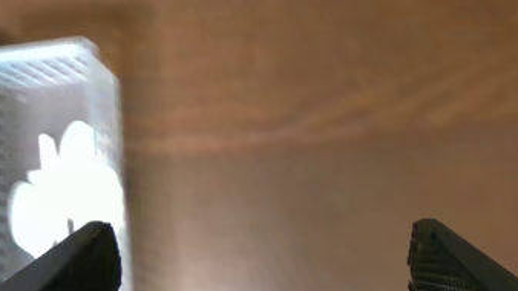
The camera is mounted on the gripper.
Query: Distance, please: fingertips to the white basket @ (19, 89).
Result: 422 mm away.
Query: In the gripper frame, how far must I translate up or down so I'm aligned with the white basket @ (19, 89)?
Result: You'd move 129 mm down.
